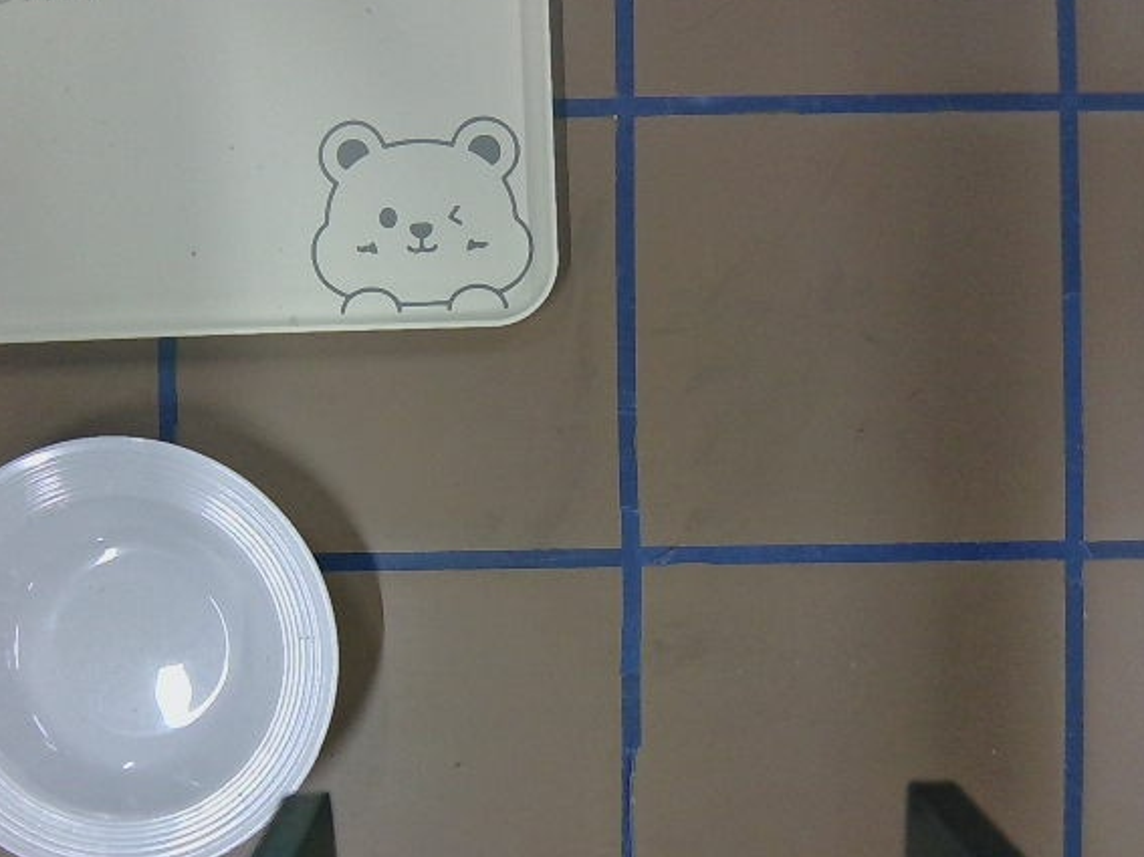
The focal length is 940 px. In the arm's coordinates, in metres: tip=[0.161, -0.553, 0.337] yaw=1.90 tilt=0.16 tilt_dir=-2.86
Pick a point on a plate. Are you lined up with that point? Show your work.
Plate: pixel (118, 646)
Spot straight below the gripper: (565, 606)
Gap right in the picture ≈ -0.238 m
Gap up in the picture ≈ -0.016 m
Picture right, in the arm's axes = (cos(yaw), sin(yaw)) = (cos(1.90), sin(1.90)) = (-0.323, 0.946)
Picture up, in the arm's axes = (-sin(yaw), cos(yaw)) = (-0.946, -0.323)
Move = gap right × picture right + gap up × picture up = -0.238 × (-0.323, 0.946) + (-0.016) × (-0.946, -0.323) = (0.092, -0.220) m
Goal = tip + move = (0.161, -0.553) + (0.092, -0.220) = (0.253, -0.773) m
Distance to move = √(0.092² + (-0.220)²) = 0.238 m
Lined up (within 0.02 m)? 0.238 ≥ 0.02, so no
